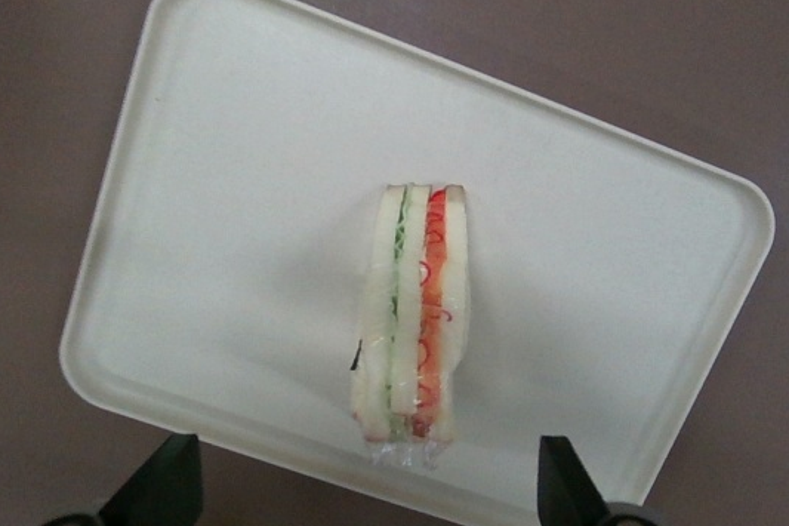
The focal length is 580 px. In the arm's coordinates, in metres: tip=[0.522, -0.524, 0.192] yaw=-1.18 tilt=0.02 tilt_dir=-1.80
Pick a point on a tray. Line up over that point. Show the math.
Tray: at (236, 162)
Where the gripper would land: (387, 327)
Gap right in the image ~ -0.088 m
Gap up in the image ~ 0.078 m
Image right, in the arm's axes = (cos(yaw), sin(yaw)) = (cos(-1.18), sin(-1.18)) = (0.381, -0.925)
Image up, in the arm's axes = (-sin(yaw), cos(yaw)) = (0.925, 0.381)
Move = gap right * image right + gap up * image up = -0.088 * (0.381, -0.925) + 0.078 * (0.925, 0.381) = (0.039, 0.111) m
Goal = tip + move = (0.522, -0.524) + (0.039, 0.111) = (0.561, -0.413) m
Distance to move = sqrt(0.039**2 + 0.111**2) = 0.118 m
Lined up before the move (within 0.02 m)? 0.118 >= 0.02, so no
